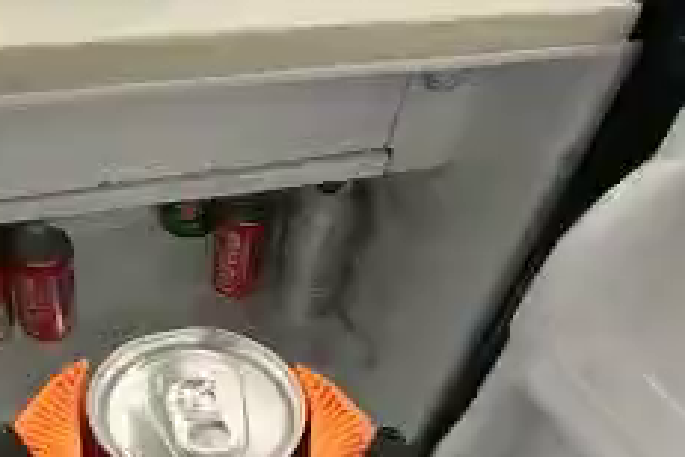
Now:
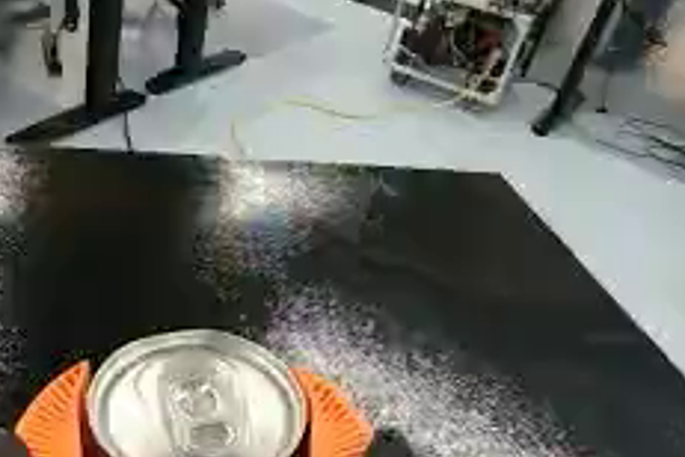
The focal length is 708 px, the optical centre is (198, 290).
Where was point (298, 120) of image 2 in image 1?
out of view
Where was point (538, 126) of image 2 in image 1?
out of view
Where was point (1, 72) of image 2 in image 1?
out of view
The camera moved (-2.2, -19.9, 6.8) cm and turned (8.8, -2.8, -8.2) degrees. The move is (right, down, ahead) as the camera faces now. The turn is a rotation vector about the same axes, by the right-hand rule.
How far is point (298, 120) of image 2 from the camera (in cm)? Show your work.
Match in image 1: out of view, so can't triangulate
Estimated depth ≈ 253.2 cm
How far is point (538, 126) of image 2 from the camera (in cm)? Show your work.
Match in image 1: out of view, so can't triangulate
Estimated depth ≈ 280.7 cm
